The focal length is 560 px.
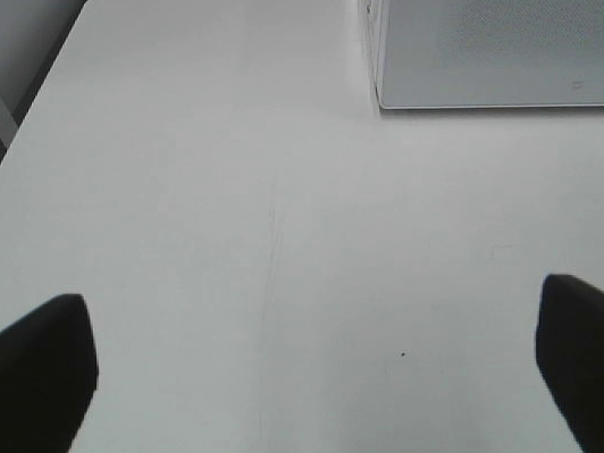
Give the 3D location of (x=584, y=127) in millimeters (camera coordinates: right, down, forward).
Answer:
(263, -92, 514)

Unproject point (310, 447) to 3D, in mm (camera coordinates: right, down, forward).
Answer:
(5, 135, 356)

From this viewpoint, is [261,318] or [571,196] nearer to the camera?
[261,318]

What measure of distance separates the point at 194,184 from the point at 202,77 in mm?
152

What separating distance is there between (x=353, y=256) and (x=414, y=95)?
171mm

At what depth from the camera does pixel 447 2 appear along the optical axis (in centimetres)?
43.6

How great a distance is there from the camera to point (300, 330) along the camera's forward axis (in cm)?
40.4

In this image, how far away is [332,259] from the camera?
1.443 ft

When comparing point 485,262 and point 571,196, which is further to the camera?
point 571,196

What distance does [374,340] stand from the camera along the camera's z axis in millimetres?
397

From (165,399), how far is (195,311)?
6.4cm

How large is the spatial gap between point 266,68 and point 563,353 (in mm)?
526

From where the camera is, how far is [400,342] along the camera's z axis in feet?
1.30

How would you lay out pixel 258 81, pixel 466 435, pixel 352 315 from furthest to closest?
pixel 258 81 > pixel 352 315 > pixel 466 435

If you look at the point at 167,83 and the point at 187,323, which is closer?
the point at 187,323

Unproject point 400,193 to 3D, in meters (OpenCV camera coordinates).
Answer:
(0.084, -0.028, 0.477)

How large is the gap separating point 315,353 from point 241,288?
76 mm

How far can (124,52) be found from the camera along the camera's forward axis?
620 millimetres

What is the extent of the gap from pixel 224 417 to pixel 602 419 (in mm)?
302

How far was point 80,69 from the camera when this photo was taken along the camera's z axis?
0.60 meters

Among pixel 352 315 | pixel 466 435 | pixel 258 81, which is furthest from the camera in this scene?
pixel 258 81

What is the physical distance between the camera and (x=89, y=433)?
370mm

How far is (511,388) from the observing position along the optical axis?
1.220ft
